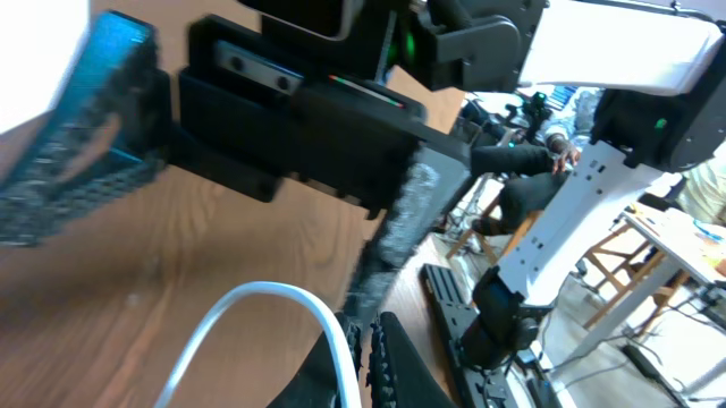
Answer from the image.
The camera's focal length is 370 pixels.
Q: Need to know the nearer one: the spot at pixel (641, 359) or the spot at pixel (106, 266).
A: The spot at pixel (106, 266).
Q: i need the depth for the spot at pixel (1, 151)
[millimetres]
A: 566 millimeters.
Q: Answer this for the image: the spot at pixel (407, 136) closer to the camera than the spot at pixel (310, 171)?
A: Yes.
Q: From this vantage point, how far off is the spot at pixel (56, 71) (millimetres)?
A: 690 millimeters.
